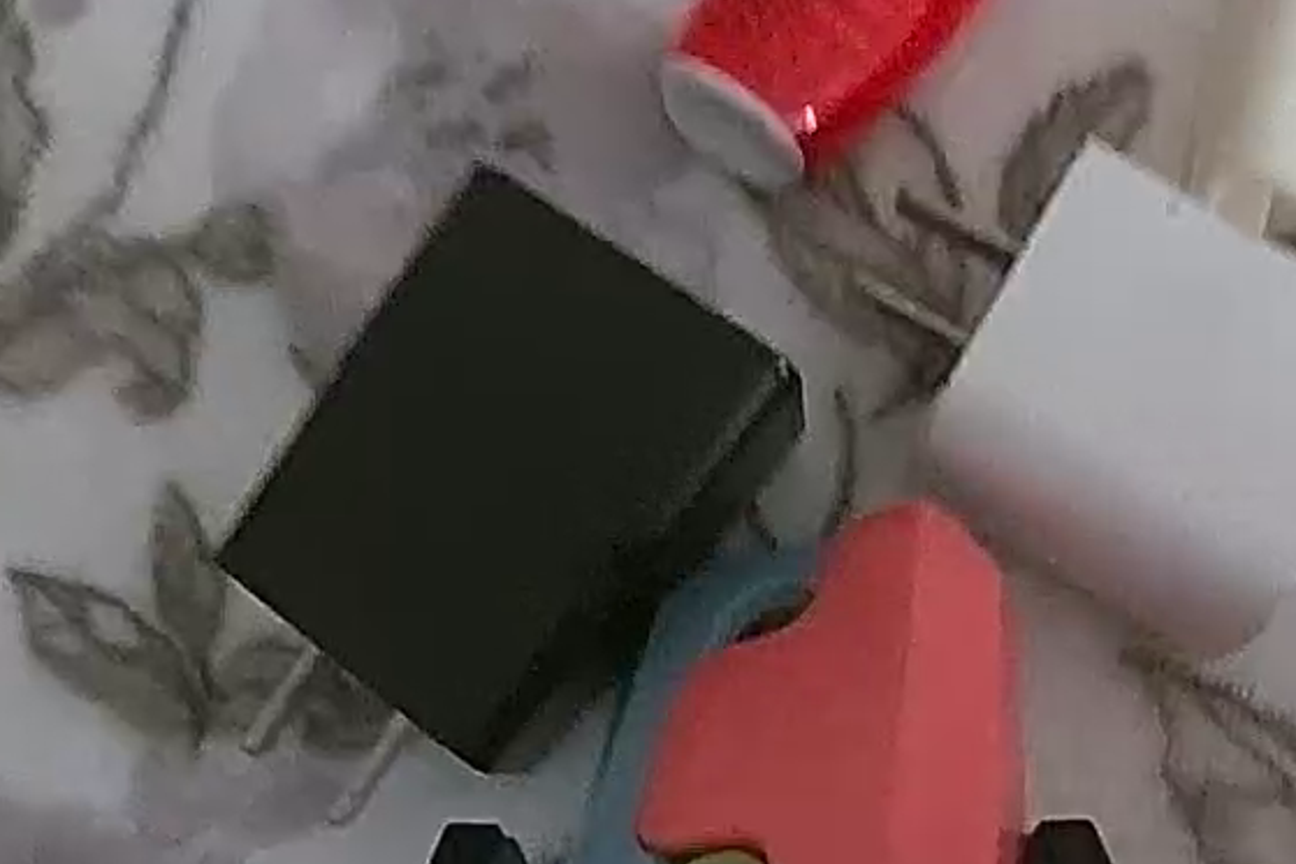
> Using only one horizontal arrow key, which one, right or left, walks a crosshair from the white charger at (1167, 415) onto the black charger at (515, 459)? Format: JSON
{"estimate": "left"}
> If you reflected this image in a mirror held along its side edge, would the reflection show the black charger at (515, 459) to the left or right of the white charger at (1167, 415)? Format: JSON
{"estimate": "right"}
